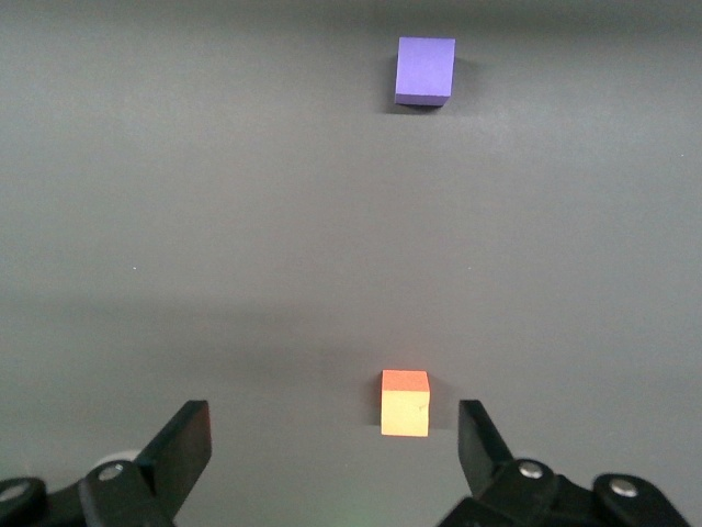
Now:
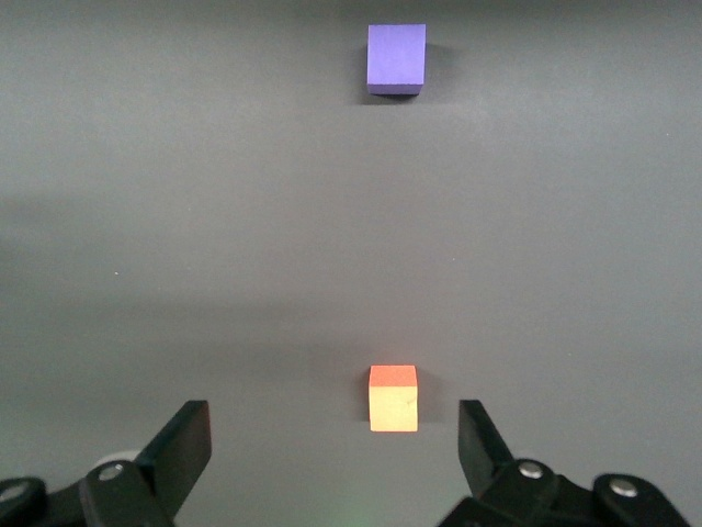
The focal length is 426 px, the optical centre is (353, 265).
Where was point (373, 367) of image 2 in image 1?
[385, 371]
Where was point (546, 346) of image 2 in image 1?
[557, 357]
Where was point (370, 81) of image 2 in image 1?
[398, 91]
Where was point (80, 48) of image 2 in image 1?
[113, 47]
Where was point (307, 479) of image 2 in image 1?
[314, 481]
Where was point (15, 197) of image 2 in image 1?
[39, 189]
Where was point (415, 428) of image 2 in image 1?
[425, 433]
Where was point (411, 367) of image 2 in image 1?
[423, 373]
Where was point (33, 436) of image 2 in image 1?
[41, 428]
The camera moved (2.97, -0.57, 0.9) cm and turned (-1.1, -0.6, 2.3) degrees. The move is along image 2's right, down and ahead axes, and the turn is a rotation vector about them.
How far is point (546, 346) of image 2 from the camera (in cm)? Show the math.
In image 1: (557, 357)
Lens distortion: small
With the camera's turn undone = (557, 357) rotated by (1.1, 0.6, -2.3) degrees = (565, 341)
Disparity in x = 565 - 546 = 19 px
Pixels from centre = 565 - 353 = 212 px
Depth = (focal length * move right - pixels from centre * move ahead) / disparity = (426 * 2.97 - 212 * 0.9) / 19 = (1265.22 - 190.8) / 19 = 1074.42 / 19 = 56.5 cm
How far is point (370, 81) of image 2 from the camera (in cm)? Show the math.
In image 1: (398, 91)
Lens distortion: small
With the camera's turn undone = (398, 91) rotated by (1.1, 0.6, -2.3) degrees = (396, 79)
Disparity in x = 396 - 370 = 26 px
Pixels from centre = 396 - 353 = 43 px
Depth = (focal length * move right - pixels from centre * move ahead) / disparity = (426 * 2.97 - 43 * 0.9) / 26 = (1265.22 - 38.7) / 26 = 1226.52 / 26 = 47.2 cm
